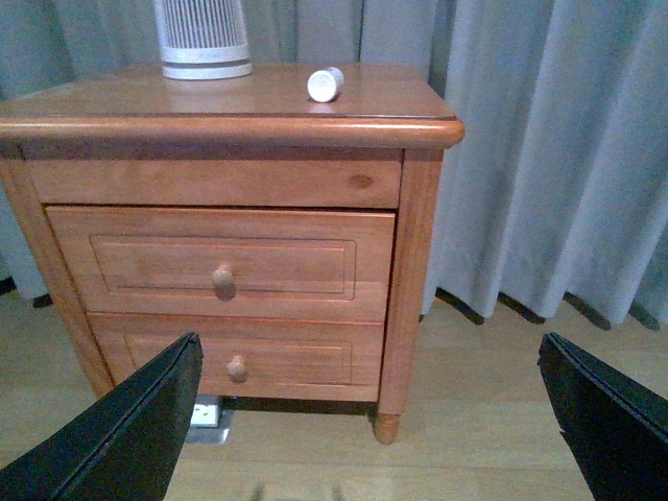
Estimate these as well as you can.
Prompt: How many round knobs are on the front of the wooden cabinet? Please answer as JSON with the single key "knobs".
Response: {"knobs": 2}

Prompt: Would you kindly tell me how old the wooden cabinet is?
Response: I can't tell its age from the photo.

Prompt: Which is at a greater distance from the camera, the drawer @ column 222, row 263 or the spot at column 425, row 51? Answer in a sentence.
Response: Checking the drawer @ column 222, row 263 against the spot at column 425, row 51, the farther from the camera turns out to be the spot at column 425, row 51.

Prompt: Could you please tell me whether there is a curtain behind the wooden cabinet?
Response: Yes, a pale blue-grey curtain hangs behind the cabinet.

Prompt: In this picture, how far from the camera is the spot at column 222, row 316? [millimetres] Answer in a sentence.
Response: The image puts the spot at column 222, row 316 at a depth of 508 millimetres.

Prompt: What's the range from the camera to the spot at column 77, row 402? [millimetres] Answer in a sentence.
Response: The z-distance from the camera to the spot at column 77, row 402 is 719 millimetres.

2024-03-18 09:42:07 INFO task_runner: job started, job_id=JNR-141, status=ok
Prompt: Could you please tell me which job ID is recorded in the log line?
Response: The job ID recorded in the log line is JNR-141.

